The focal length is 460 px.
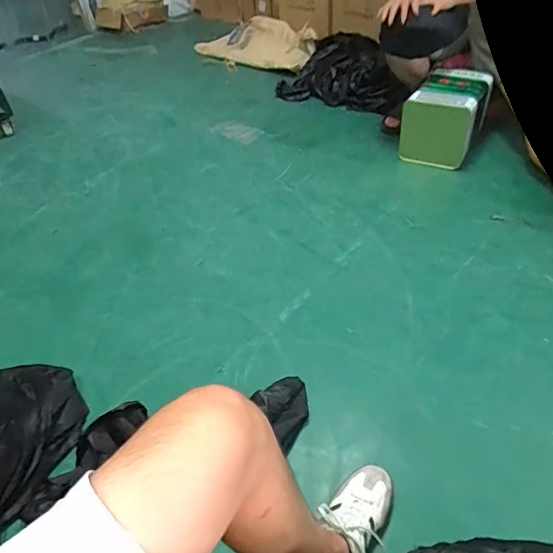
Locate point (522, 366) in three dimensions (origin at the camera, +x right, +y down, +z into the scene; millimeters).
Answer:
(568, 208, 1053)

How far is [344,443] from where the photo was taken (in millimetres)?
961

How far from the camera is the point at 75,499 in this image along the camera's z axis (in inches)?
16.84

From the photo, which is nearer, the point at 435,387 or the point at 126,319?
the point at 435,387

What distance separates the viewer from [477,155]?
1692mm

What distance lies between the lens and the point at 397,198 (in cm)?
156.7

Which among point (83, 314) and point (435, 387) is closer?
point (435, 387)

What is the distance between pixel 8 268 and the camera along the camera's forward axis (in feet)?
4.831

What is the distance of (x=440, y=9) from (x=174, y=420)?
1.665 metres

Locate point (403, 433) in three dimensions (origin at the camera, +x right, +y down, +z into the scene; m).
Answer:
(0.268, 0.330, 0.961)

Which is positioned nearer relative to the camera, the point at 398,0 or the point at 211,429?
the point at 211,429

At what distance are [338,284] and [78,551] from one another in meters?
0.987

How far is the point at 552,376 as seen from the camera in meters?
1.029

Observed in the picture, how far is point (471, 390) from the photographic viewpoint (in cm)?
101.1

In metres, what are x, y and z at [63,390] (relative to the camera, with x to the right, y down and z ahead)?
(-0.476, 0.255, 1.022)

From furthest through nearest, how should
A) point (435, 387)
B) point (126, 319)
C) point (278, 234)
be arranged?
1. point (278, 234)
2. point (126, 319)
3. point (435, 387)

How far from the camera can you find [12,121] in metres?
1.990

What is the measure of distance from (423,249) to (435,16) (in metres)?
0.821

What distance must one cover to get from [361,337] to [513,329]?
37.5 centimetres

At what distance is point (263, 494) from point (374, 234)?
105.5 cm

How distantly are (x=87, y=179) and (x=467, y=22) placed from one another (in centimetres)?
152.5

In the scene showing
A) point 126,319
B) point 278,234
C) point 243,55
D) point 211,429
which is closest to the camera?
point 211,429

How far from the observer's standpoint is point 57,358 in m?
1.180
